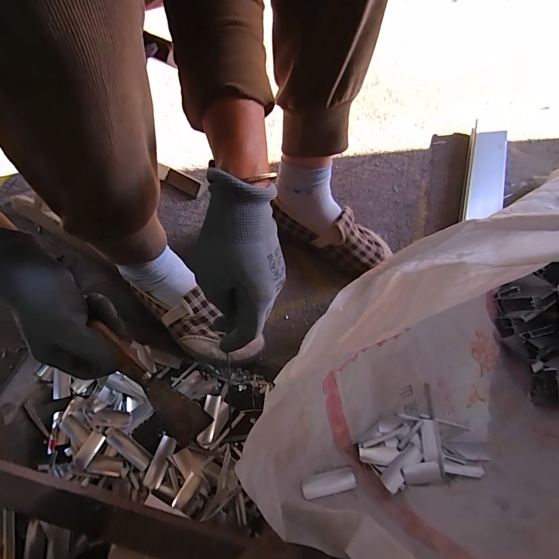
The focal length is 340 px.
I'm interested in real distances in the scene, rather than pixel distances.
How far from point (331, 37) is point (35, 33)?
30.3 centimetres

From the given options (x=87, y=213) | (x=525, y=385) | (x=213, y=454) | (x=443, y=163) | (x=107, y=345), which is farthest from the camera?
(x=443, y=163)

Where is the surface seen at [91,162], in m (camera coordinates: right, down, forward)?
(-0.124, -0.075, 0.220)

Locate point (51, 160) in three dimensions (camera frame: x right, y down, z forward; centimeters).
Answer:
(-14.3, -7.3, 20.9)

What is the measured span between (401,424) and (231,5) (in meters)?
0.460

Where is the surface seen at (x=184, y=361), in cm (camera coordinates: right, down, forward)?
(-14.4, 12.5, 48.3)

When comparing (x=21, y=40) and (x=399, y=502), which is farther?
(x=399, y=502)

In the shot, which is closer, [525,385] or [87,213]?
[87,213]

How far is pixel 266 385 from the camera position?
0.478m

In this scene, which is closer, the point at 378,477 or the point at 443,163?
the point at 378,477

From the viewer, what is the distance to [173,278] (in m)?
0.457

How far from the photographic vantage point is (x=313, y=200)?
53.1 centimetres

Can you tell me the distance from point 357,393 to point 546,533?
0.627 feet

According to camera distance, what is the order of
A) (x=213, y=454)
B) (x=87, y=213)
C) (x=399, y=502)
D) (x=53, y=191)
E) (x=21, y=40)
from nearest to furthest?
1. (x=21, y=40)
2. (x=53, y=191)
3. (x=87, y=213)
4. (x=399, y=502)
5. (x=213, y=454)

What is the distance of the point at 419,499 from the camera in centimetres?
35.8

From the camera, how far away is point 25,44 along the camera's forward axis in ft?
0.511

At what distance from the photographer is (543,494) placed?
13.54 inches

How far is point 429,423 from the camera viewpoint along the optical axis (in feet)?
1.371

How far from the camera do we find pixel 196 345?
0.451 m

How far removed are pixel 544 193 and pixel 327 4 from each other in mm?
429

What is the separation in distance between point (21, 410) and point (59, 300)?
0.923 ft

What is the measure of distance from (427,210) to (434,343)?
0.332 metres

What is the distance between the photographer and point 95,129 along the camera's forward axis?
0.664 ft
